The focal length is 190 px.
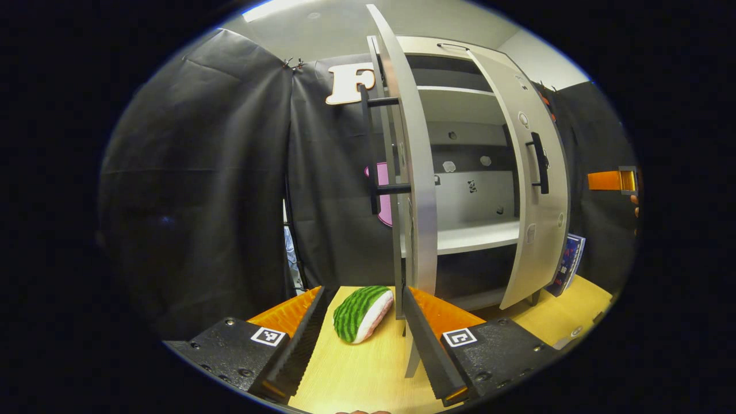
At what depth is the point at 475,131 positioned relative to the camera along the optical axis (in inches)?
22.25

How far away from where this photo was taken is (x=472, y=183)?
1.956 ft

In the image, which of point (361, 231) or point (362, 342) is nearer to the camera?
point (362, 342)

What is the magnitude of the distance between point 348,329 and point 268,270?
14.75 inches

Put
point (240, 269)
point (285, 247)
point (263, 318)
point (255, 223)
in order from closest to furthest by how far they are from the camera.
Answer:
point (263, 318) < point (240, 269) < point (255, 223) < point (285, 247)

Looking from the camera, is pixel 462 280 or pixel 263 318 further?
pixel 462 280

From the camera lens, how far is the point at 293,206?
2.299 feet

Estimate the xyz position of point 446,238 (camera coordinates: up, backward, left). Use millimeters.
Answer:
(-81, -430, -201)

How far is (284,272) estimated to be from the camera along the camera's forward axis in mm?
666

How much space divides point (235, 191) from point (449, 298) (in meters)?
0.71

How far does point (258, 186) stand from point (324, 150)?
1.046 ft

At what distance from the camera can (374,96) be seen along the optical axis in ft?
2.17

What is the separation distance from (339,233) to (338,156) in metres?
0.36

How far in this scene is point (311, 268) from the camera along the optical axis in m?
0.74

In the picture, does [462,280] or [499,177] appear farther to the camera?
[499,177]

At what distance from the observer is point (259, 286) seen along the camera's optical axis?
517 millimetres

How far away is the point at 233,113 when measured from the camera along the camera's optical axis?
1.344 ft

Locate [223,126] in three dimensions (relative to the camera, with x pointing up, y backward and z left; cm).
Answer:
(30.4, -39.2, 45.9)

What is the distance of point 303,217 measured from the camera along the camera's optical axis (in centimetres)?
70.6

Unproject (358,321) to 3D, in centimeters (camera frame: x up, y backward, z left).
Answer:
(-34.5, -41.9, 2.4)

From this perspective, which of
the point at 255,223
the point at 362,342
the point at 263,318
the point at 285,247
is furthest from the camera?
the point at 285,247

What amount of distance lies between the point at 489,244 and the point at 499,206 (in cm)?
37.6

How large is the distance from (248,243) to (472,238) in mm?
656
